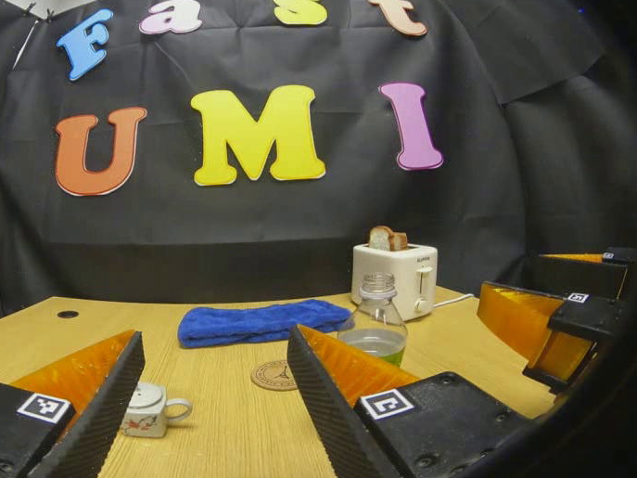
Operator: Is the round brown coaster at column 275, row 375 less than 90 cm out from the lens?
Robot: yes
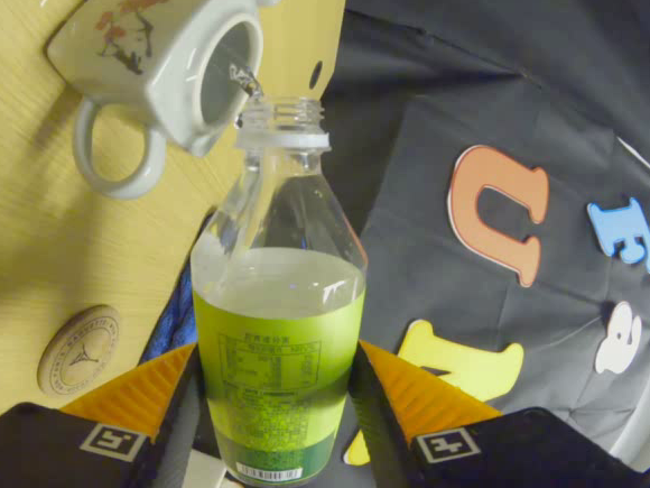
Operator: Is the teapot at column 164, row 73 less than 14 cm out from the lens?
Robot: yes
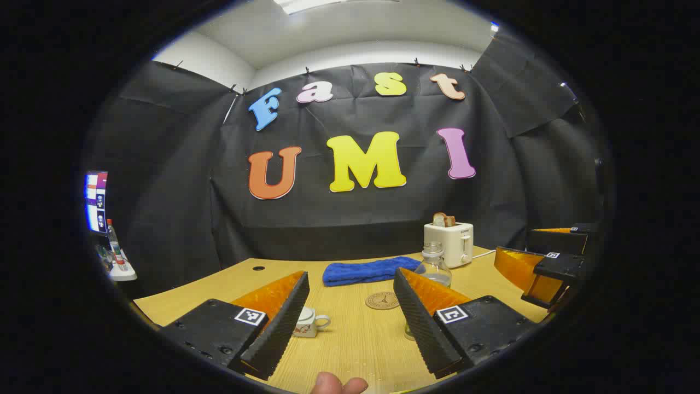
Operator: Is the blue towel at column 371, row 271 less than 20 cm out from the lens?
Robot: no
